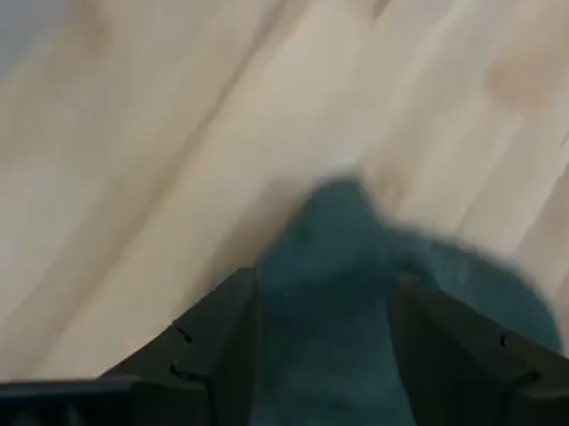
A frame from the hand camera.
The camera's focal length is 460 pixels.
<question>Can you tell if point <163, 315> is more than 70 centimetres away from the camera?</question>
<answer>no</answer>
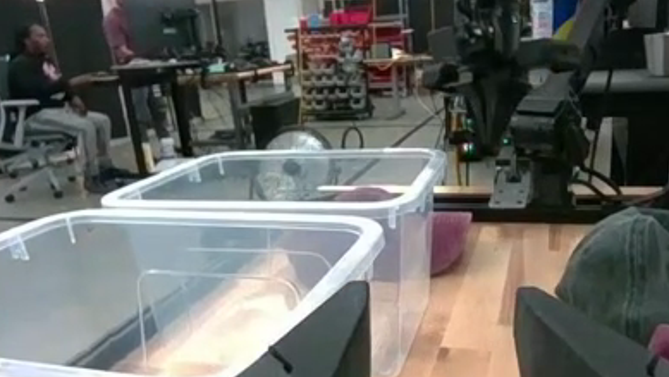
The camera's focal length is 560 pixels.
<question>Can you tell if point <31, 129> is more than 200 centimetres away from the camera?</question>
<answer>yes</answer>
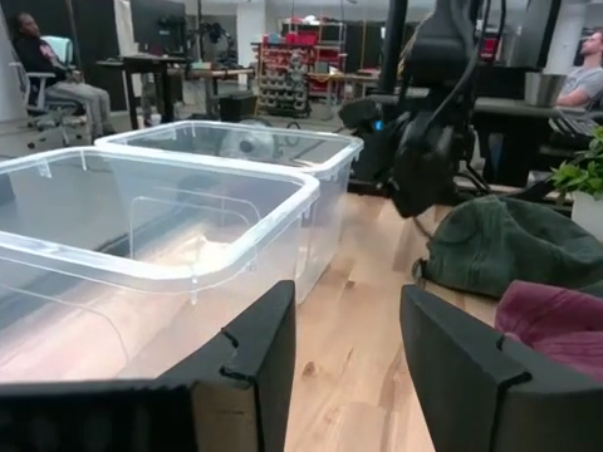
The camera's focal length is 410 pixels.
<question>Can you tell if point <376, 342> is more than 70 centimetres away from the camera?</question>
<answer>no</answer>
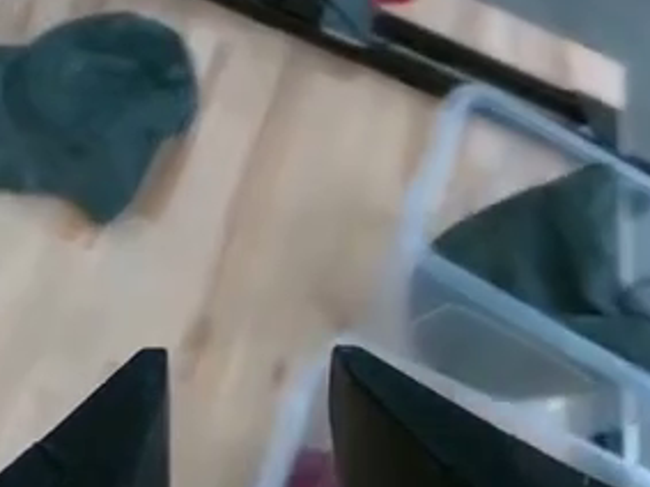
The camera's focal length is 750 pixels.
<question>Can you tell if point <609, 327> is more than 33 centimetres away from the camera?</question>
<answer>yes</answer>
